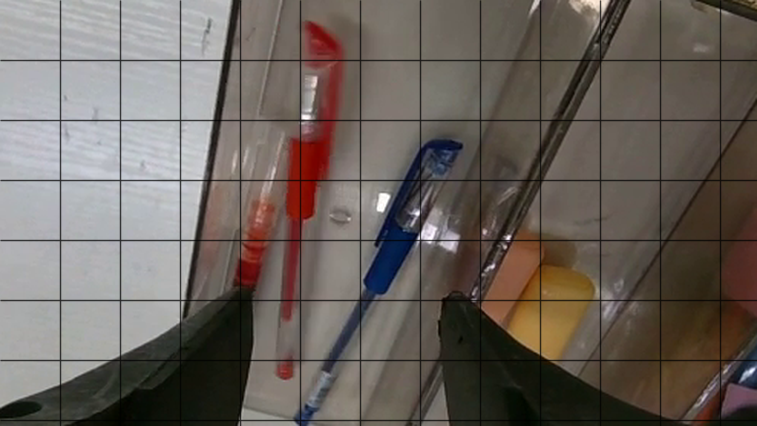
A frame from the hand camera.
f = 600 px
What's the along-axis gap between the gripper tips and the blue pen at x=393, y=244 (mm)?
about 54 mm
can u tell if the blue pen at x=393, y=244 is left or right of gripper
right
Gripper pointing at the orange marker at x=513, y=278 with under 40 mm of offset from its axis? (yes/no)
no
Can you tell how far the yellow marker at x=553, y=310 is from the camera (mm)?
about 217 mm
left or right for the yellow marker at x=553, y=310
right
